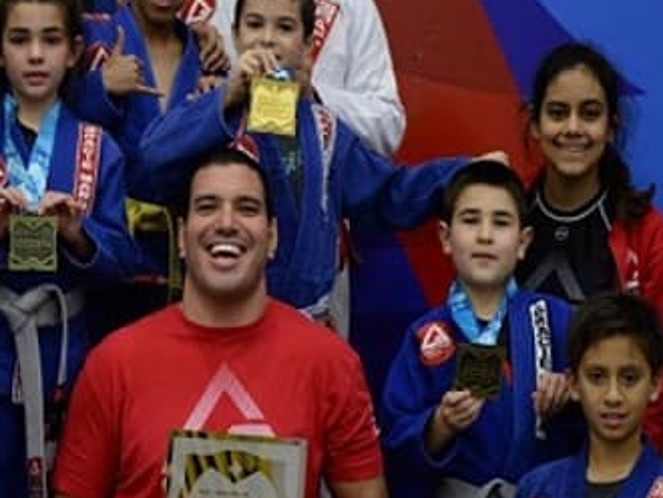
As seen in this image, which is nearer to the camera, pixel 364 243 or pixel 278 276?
pixel 278 276

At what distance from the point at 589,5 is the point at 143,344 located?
2.40 metres

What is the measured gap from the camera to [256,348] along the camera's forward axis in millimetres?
5324

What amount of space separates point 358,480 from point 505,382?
0.53m

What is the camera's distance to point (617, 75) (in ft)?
21.0

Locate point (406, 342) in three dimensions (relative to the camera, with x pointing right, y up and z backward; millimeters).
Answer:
(191, -238, -5840)

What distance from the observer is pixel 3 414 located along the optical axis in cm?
563

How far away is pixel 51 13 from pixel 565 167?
1413 mm

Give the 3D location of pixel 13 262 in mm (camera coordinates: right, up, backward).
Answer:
(-767, -32, -5488)

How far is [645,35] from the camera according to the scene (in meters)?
7.15

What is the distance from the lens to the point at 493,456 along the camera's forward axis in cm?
565

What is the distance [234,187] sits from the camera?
5307 mm

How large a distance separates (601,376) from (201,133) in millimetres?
1122

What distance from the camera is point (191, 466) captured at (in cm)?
488

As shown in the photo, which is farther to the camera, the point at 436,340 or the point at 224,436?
the point at 436,340

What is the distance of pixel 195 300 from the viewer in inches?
211

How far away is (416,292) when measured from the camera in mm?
6918

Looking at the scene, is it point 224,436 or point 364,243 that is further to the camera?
point 364,243

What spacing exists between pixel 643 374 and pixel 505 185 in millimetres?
716

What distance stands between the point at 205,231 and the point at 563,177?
124 cm

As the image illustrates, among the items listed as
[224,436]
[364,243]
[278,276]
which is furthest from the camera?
[364,243]

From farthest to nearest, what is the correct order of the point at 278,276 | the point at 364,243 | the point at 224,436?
the point at 364,243 → the point at 278,276 → the point at 224,436

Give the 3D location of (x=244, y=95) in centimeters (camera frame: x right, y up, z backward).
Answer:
(-21, 37, -557)
